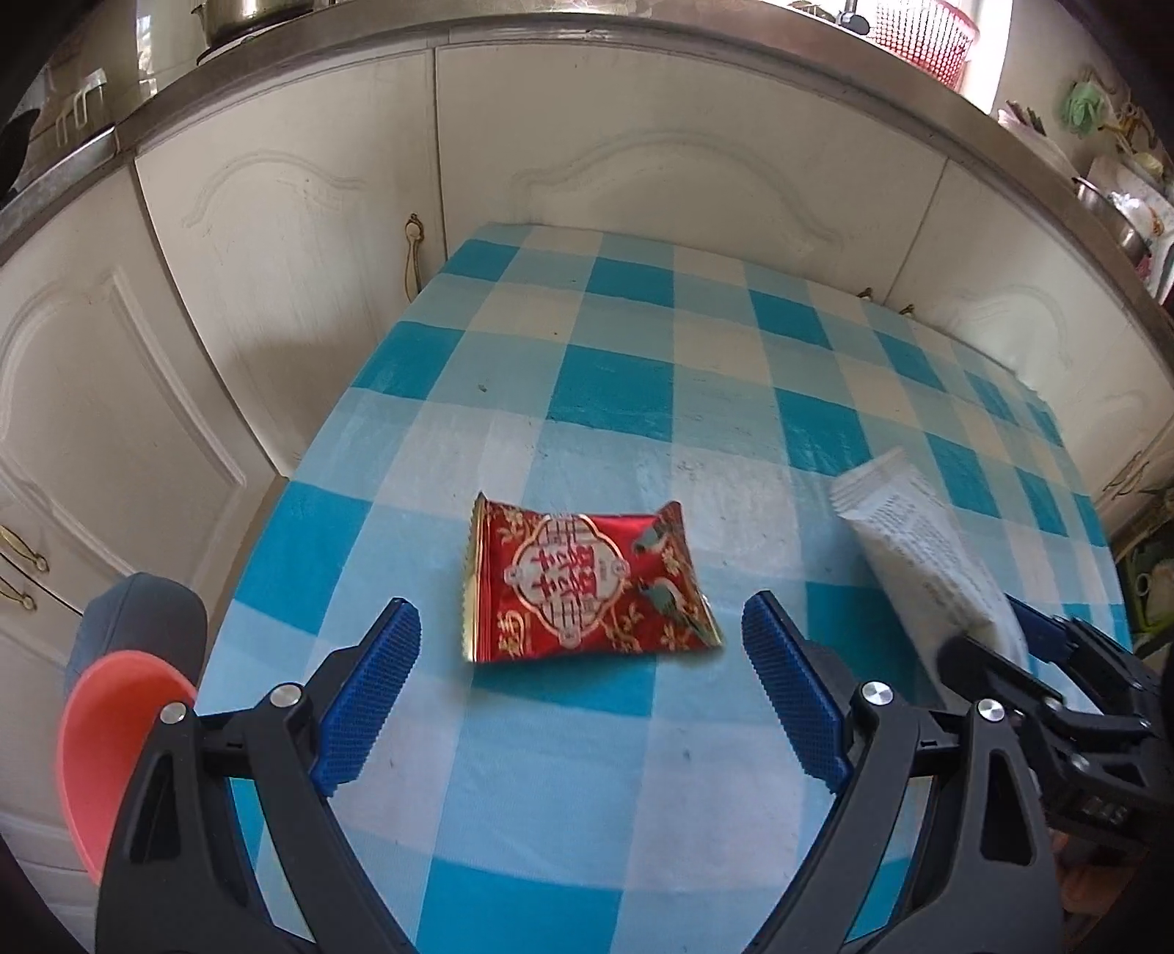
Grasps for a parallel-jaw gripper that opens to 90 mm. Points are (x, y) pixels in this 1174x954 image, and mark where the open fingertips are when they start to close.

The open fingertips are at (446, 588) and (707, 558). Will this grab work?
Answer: Yes

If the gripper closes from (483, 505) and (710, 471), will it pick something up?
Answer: No

